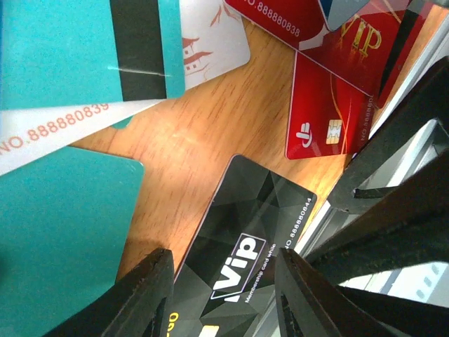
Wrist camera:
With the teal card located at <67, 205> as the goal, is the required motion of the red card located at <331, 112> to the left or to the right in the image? left
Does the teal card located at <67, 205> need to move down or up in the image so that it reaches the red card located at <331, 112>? up
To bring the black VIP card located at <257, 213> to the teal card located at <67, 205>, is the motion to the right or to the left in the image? left
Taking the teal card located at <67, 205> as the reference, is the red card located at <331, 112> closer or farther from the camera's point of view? farther
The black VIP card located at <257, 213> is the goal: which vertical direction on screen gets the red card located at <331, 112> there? down
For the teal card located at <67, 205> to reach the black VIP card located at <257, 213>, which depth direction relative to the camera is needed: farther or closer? farther
